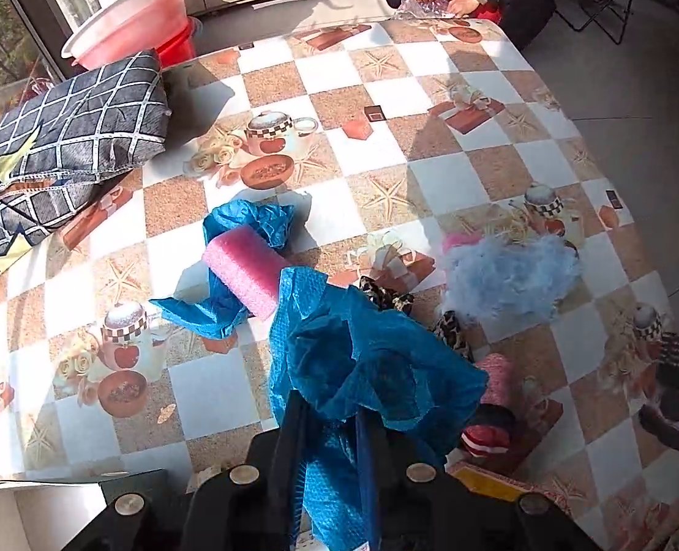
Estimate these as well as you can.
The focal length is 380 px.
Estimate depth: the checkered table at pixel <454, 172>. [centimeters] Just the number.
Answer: 35.2
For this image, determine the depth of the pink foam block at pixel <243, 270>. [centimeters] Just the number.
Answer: 25.9
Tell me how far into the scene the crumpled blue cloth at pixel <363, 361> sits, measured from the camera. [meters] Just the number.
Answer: 0.109
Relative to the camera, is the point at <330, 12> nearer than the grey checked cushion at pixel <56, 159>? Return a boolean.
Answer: false
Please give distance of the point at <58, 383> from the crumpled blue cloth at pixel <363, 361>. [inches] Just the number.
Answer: 12.6
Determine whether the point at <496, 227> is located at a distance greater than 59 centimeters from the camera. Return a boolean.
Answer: false
